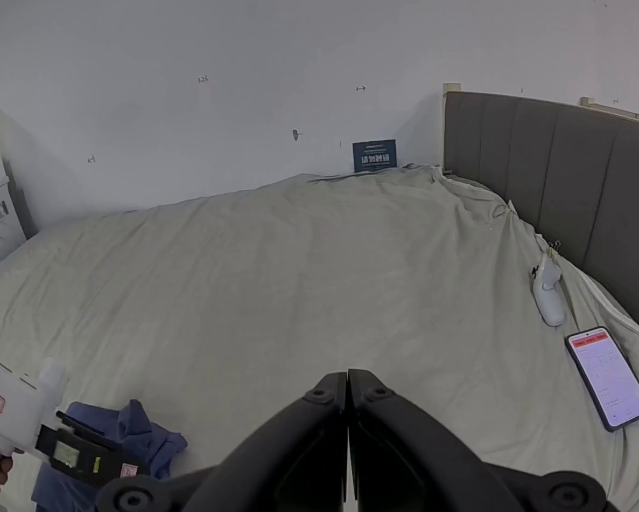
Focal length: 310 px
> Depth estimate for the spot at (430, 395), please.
About 33.7 centimetres.
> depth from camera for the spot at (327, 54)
About 98.5 centimetres.
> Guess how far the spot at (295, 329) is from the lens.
About 47.4 centimetres.
